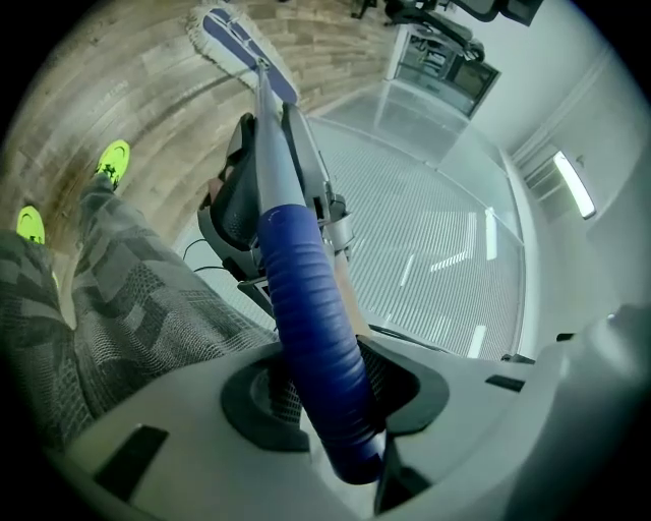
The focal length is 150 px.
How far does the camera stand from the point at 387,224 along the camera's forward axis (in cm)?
84.7

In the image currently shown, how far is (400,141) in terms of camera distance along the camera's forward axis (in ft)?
3.677

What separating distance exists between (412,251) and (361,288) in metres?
0.371

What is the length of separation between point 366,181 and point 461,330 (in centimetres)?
108.9

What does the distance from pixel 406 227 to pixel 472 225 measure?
25.27 inches

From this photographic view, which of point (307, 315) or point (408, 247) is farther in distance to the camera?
point (408, 247)

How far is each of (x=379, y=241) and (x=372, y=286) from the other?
0.250 m

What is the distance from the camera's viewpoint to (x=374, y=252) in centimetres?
79.1

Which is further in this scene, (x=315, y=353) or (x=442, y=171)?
(x=442, y=171)

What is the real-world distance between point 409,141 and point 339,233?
1.629 m

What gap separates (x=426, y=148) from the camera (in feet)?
3.739

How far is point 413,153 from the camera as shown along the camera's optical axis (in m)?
1.085

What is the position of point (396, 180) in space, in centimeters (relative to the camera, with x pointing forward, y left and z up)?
(96.0, -45.9, 56.5)

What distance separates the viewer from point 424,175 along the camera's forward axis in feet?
3.305

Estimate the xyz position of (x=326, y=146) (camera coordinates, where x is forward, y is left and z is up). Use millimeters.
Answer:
(1026, 35, 890)

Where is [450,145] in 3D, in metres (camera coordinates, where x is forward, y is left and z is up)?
(1.238, -1.366, 1.330)

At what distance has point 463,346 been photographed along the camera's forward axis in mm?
658

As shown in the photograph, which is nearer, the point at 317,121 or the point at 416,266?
the point at 416,266

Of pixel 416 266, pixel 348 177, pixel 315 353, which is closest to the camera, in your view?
pixel 315 353

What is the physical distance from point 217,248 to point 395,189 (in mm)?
1083

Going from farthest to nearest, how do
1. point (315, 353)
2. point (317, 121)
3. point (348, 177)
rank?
point (317, 121)
point (348, 177)
point (315, 353)

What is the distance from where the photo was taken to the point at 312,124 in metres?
1.120

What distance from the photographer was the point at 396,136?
1143mm
